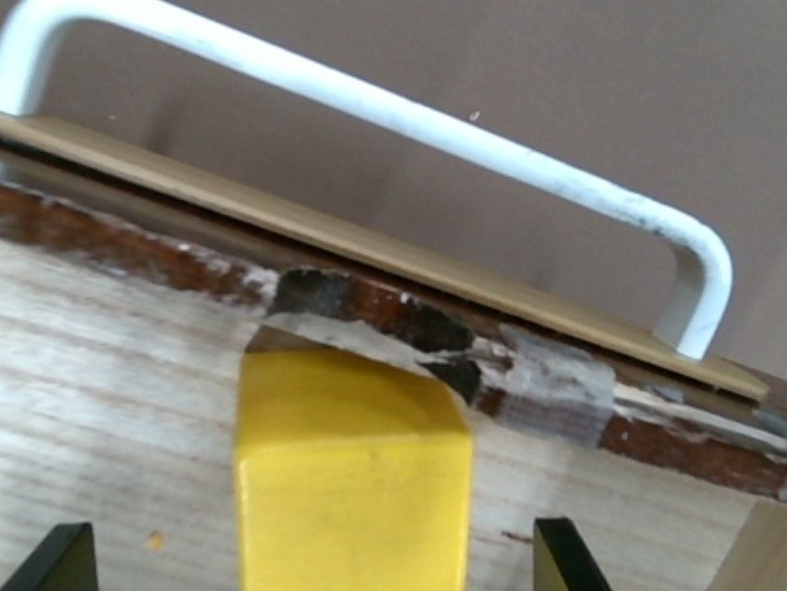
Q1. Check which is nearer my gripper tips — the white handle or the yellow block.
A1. The yellow block.

